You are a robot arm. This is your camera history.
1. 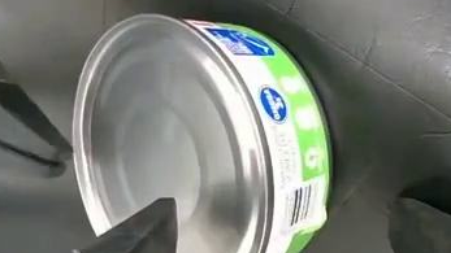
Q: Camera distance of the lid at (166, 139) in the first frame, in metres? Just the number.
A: 0.118
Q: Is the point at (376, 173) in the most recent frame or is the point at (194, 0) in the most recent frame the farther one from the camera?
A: point at (194, 0) in the most recent frame
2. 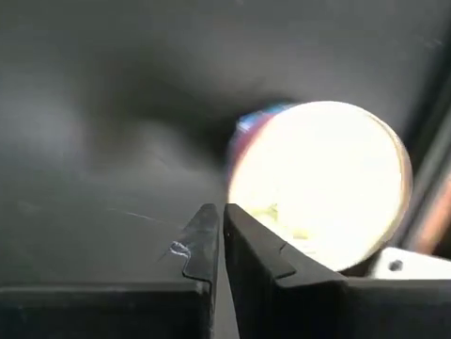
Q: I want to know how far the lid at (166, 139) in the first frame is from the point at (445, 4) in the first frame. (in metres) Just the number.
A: 0.077
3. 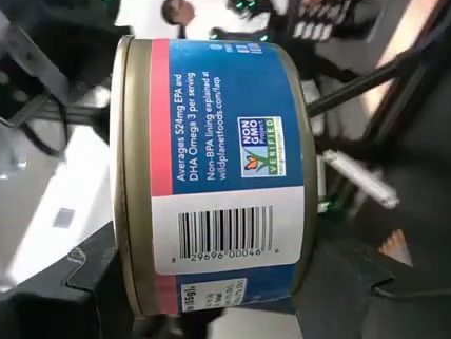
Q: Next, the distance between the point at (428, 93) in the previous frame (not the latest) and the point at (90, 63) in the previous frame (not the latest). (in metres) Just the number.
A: 0.194
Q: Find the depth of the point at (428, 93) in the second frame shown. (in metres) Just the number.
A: 0.187
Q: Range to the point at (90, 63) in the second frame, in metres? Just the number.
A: 0.163
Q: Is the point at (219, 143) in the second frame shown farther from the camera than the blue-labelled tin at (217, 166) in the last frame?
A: Yes
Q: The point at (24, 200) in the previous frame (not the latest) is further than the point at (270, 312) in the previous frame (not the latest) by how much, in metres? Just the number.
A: 0.116
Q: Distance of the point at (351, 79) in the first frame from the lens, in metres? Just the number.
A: 0.115
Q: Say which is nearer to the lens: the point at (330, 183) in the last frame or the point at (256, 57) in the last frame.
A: point at (256, 57) in the last frame
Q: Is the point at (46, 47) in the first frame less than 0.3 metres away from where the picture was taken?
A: Yes
